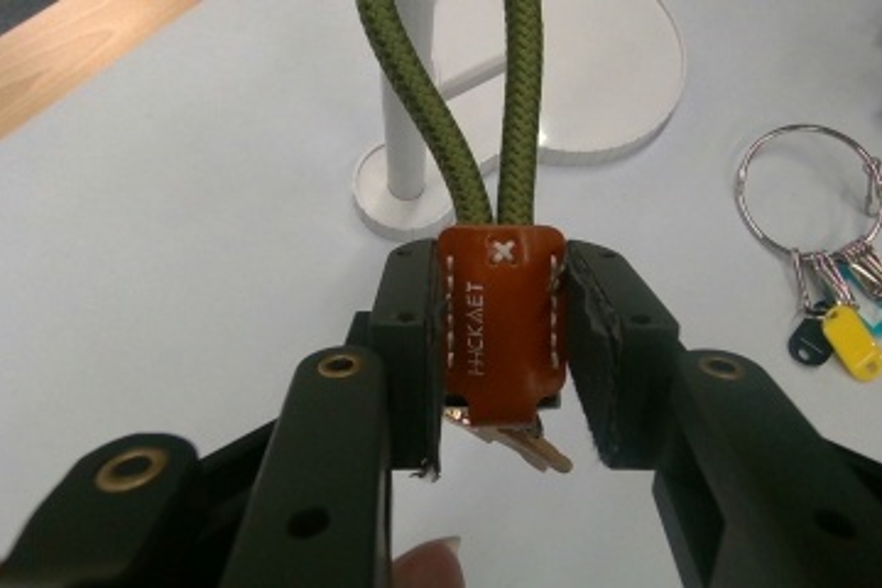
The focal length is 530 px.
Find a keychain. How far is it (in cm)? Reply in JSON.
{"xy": [836, 331], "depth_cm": 29.2}
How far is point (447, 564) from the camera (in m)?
0.235
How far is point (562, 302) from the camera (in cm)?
9.7
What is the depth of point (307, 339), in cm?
27.2
